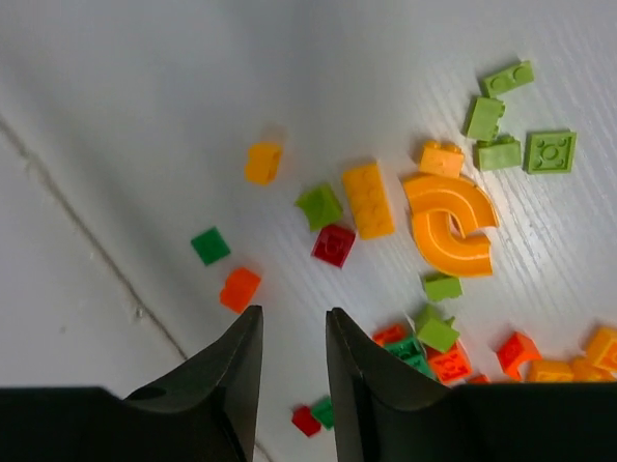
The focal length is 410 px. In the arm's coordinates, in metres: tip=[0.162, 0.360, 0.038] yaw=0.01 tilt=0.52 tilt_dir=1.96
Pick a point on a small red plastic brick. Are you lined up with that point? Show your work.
Small red plastic brick: pixel (336, 240)
Where the gripper would land: (314, 262)
Offset right in the image: about 0.009 m
Offset up in the image: about 0.011 m
Image right, in the arm's axes = (cos(yaw), sin(yaw)) = (cos(0.01), sin(0.01)) = (1.000, 0.010)
Image up, in the arm's axes = (-sin(yaw), cos(yaw)) = (-0.010, 1.000)
Move = offset right * image right + offset up * image up = 0.009 * (1.000, 0.010) + 0.011 * (-0.010, 1.000) = (0.009, 0.011) m
Goal = tip + move = (0.162, 0.360) + (0.009, 0.011) = (0.171, 0.371) m
Length of the move = sqrt(0.009^2 + 0.011^2) = 0.014 m
Lined up (within 0.02 m)? 0.014 < 0.02, so yes
